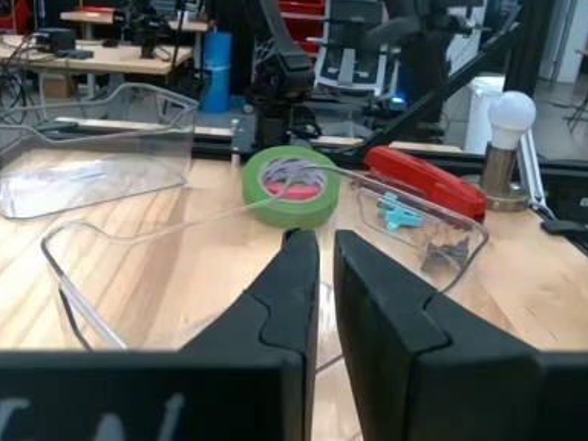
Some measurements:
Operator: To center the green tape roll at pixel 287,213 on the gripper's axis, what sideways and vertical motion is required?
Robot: left: 0.007m / down: 0.176m
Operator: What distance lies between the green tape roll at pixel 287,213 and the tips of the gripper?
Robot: 0.437m
